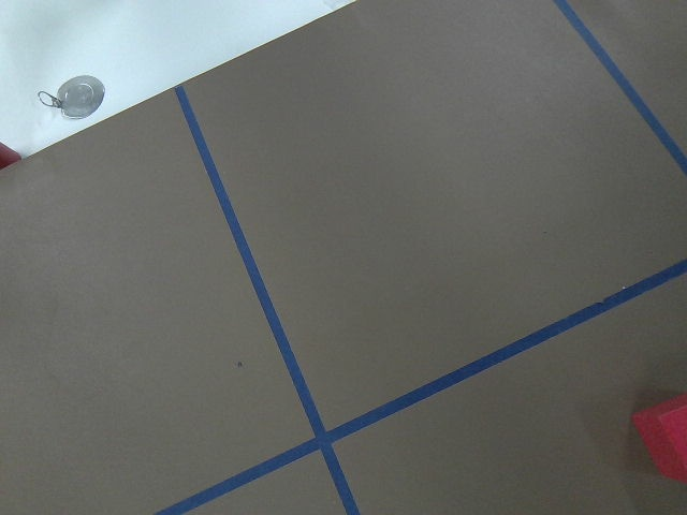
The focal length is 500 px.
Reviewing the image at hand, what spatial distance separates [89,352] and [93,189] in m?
0.173

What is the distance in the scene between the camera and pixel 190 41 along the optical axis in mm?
650

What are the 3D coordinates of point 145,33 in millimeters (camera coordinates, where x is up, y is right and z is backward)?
(302, -265, -665)

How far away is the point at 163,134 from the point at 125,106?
0.517ft

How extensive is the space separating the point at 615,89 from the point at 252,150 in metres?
0.365

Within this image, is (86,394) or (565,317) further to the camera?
(86,394)

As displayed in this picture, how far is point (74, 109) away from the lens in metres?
0.648

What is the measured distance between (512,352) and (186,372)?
295 mm

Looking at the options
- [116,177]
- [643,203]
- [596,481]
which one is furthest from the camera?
[116,177]

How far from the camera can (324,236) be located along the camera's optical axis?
482mm

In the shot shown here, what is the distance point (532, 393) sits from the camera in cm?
42.1

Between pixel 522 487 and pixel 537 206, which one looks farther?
pixel 537 206

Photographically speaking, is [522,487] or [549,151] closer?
[522,487]

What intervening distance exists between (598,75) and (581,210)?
14.6 centimetres

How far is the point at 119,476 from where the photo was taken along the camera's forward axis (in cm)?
44.3

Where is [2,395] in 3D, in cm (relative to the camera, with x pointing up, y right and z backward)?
(-13.1, -32.9, -47.8)

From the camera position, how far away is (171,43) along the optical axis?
0.654m

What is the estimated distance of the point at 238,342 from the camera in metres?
0.464

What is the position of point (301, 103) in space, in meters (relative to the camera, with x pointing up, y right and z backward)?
(0.165, -0.045, -0.526)

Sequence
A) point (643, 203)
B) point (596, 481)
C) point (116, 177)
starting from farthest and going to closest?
1. point (116, 177)
2. point (643, 203)
3. point (596, 481)

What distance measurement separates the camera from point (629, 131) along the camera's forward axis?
1.550 ft

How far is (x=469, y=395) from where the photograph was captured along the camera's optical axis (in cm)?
42.6

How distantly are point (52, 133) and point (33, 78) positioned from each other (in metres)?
0.096
